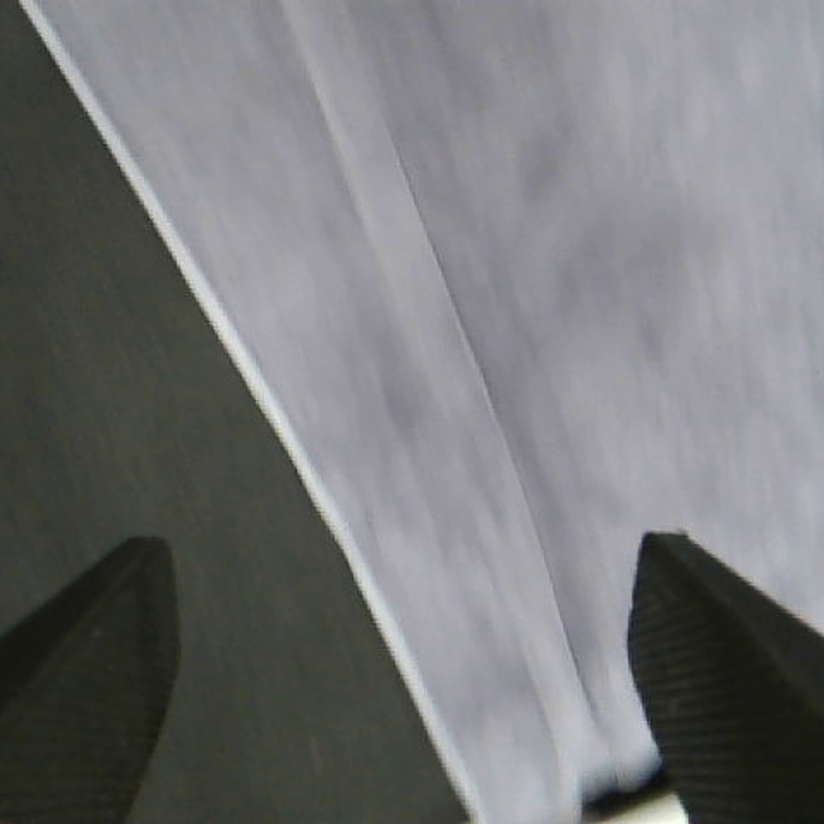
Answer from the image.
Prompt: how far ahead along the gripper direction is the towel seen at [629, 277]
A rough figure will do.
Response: 184 millimetres

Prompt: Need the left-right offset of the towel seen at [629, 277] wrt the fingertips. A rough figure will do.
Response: right 81 millimetres

